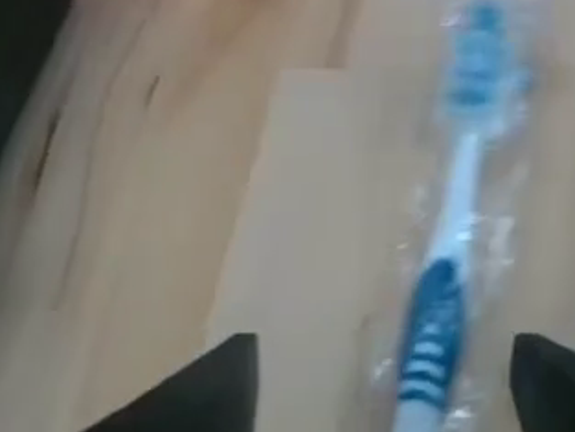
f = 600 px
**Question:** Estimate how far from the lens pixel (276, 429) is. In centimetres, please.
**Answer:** Somewhere near 14.5 cm.

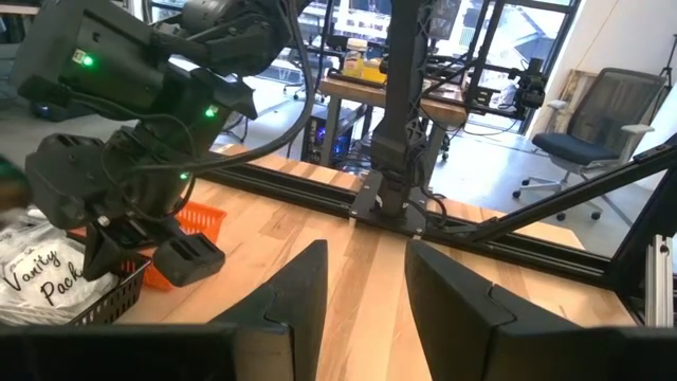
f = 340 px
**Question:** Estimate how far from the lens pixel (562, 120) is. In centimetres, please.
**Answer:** Somewhere near 340.0 cm.

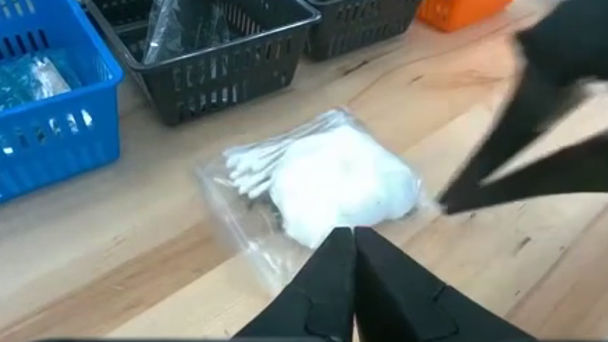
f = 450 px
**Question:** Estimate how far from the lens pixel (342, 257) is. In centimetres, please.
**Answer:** Somewhere near 8.5 cm.

